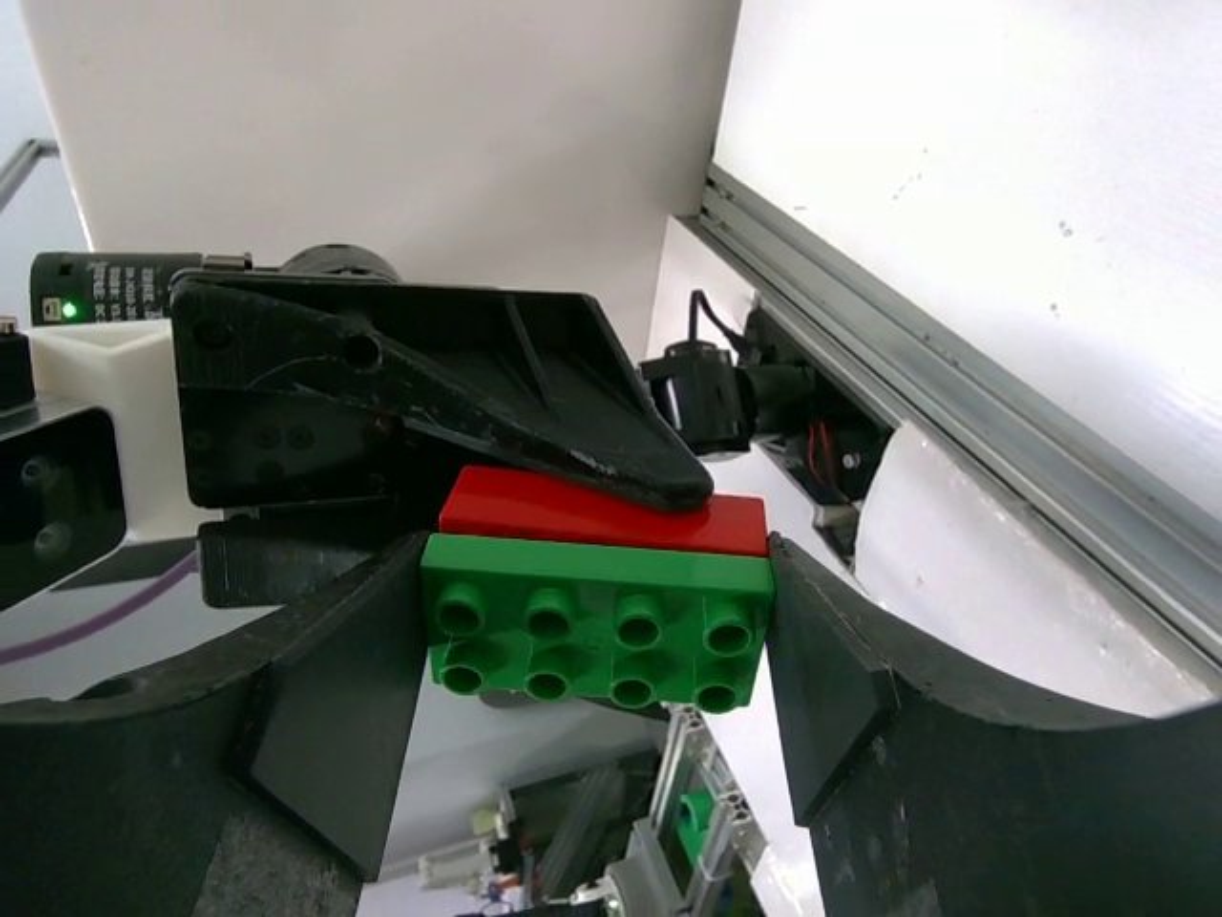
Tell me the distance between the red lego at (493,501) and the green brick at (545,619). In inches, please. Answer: I'd say 1.0 in.
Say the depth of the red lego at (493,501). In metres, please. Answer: Close to 0.146 m.
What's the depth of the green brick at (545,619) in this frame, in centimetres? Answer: Roughly 13.4 cm from the viewpoint.
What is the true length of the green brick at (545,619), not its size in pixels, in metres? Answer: I'd guess 0.059 m.
